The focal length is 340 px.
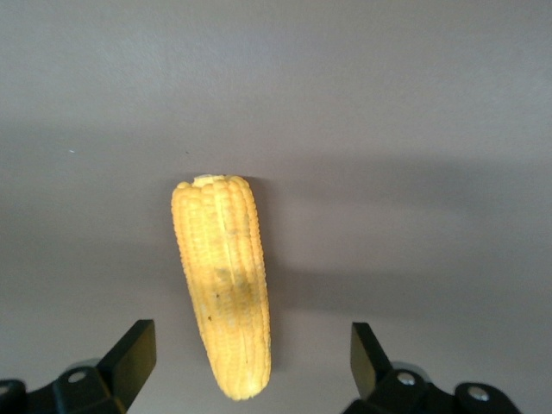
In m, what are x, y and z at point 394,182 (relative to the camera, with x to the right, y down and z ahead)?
(0.077, -0.017, 0.220)

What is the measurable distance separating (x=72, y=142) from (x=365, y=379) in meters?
0.229

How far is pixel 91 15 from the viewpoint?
0.204 m

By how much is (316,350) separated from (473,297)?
0.400 ft

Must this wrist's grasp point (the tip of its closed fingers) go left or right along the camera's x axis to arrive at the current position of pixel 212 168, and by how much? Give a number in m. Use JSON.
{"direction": "left", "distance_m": 0.033}

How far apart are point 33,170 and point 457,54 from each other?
29.0 cm

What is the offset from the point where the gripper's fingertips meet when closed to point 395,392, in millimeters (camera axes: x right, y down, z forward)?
(46, -5, -66)

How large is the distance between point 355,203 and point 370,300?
0.075m

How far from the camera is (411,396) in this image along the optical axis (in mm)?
96

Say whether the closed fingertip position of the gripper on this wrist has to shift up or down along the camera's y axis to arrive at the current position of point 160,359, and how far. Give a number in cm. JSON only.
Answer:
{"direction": "down", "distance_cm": 6.4}

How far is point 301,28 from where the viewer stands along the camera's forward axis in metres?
0.199

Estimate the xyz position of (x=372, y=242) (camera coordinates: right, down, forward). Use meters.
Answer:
(0.065, 0.024, 0.232)

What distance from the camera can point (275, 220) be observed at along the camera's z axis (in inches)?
9.12

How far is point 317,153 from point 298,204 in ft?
0.120

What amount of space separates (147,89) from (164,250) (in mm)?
112

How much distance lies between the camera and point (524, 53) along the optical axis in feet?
0.638

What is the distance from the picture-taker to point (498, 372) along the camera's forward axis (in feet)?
0.831

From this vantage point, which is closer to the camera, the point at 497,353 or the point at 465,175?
the point at 465,175

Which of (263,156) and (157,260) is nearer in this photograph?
(263,156)

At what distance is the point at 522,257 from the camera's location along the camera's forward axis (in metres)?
0.228

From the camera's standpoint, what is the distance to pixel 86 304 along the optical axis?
0.261 meters

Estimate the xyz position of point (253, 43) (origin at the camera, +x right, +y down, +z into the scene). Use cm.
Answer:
(-1.5, -10.1, 20.3)

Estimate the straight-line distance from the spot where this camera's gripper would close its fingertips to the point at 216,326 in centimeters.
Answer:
5.1

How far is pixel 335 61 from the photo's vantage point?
20.2 cm

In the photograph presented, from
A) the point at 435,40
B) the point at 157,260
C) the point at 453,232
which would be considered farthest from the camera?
the point at 157,260

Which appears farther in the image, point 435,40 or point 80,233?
point 80,233

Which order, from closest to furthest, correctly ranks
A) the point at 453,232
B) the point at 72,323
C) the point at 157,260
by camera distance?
the point at 453,232, the point at 157,260, the point at 72,323
